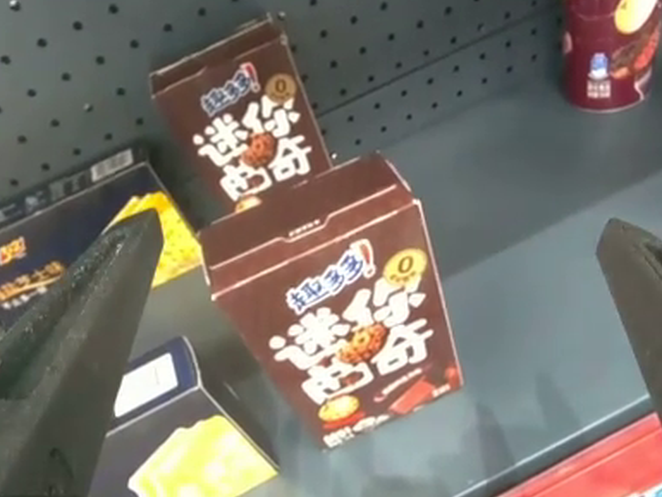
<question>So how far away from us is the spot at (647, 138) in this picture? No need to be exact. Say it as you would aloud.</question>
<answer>four hundred twenty-nine millimetres</answer>
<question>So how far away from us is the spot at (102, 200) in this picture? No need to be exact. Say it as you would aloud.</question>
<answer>three hundred ninety-four millimetres</answer>
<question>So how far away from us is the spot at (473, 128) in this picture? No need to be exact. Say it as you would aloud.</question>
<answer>four hundred eighty-eight millimetres</answer>
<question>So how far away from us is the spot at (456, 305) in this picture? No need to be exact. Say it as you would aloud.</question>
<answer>three hundred seventy-five millimetres</answer>
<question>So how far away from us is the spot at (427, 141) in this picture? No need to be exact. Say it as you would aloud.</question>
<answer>four hundred ninety-two millimetres</answer>
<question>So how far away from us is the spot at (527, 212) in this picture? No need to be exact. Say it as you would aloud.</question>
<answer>four hundred twelve millimetres</answer>
